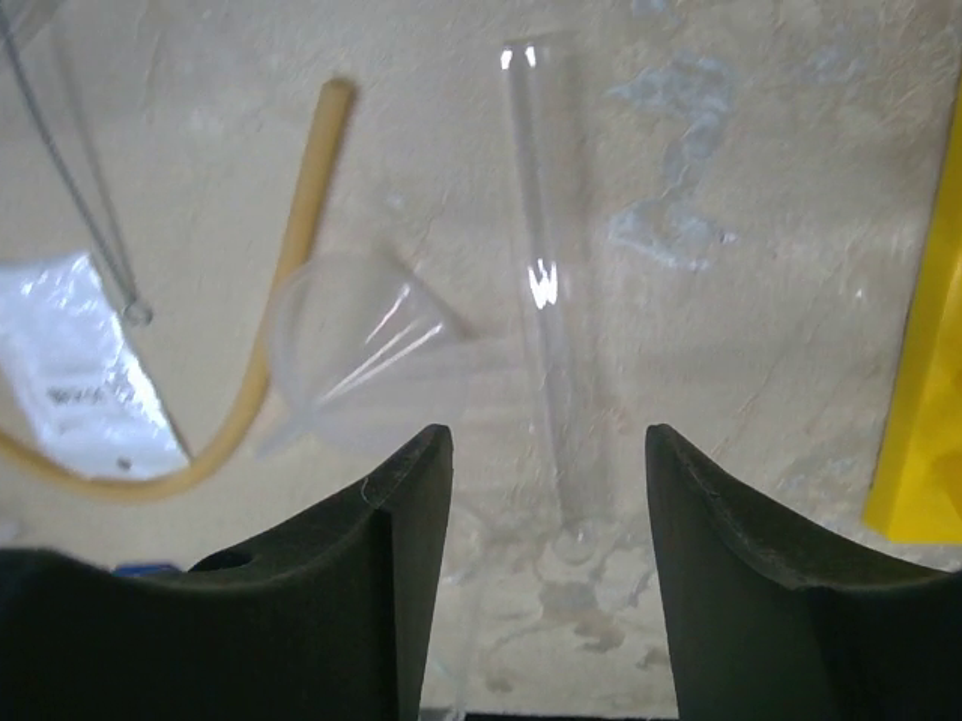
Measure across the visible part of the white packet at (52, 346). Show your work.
True span ≈ 9.3 cm
Edge pixels: (11, 263), (117, 478)
Span in pixels = √((117 − 11)² + (478 − 263)²) = 240 px
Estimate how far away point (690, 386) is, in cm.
21.8
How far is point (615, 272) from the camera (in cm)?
20.0
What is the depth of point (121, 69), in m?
0.186
